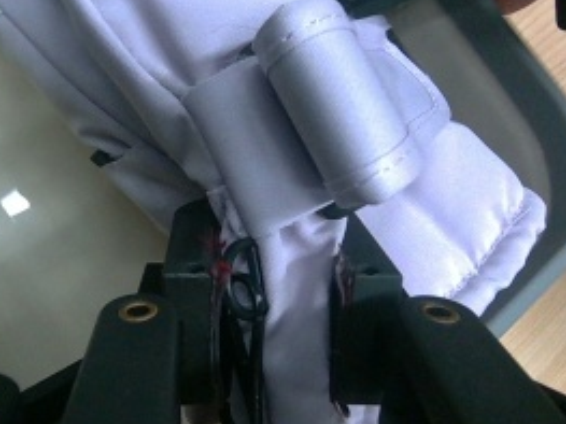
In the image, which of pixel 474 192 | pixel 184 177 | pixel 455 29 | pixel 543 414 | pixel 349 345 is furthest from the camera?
pixel 455 29

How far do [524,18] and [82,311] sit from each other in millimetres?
307

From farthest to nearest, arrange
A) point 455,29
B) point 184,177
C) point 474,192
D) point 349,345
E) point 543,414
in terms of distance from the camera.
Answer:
1. point 455,29
2. point 474,192
3. point 184,177
4. point 349,345
5. point 543,414

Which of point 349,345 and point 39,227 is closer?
point 349,345

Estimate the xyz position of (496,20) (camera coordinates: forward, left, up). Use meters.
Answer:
(0.152, -0.063, 0.058)

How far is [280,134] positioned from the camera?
8.1 cm

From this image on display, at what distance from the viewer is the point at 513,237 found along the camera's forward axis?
0.443ft

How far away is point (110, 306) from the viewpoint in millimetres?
70

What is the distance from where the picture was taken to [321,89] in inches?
2.87

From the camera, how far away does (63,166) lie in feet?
0.548

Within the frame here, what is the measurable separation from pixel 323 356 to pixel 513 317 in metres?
0.056

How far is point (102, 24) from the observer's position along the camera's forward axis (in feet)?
0.267

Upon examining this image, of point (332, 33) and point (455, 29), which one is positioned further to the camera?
point (455, 29)

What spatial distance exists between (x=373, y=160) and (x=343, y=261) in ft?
0.064

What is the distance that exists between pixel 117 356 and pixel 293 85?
4.8 centimetres

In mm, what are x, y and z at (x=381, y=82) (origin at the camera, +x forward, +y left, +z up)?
(78, -15, 21)

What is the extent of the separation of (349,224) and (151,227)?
10.1 cm

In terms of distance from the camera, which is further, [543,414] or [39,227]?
[39,227]

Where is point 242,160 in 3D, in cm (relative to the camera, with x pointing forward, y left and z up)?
(8.0, 0.7, 0.9)

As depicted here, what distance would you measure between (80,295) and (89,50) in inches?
3.96

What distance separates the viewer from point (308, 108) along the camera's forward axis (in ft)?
0.244

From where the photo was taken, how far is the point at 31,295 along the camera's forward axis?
0.150 meters

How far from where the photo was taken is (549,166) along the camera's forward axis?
15.0 cm
